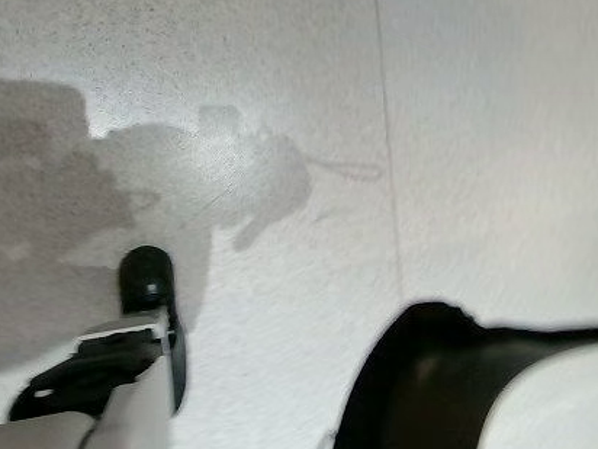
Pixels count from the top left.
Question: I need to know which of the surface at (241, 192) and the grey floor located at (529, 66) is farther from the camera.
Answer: the grey floor located at (529, 66)

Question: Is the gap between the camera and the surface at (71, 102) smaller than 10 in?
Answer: yes

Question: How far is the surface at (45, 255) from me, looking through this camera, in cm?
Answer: about 14.0 cm

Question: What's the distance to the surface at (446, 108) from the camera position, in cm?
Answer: about 17.7 cm

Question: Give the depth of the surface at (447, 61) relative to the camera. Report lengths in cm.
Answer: about 17.4 cm

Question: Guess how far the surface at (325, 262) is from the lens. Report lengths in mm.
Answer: about 172 mm

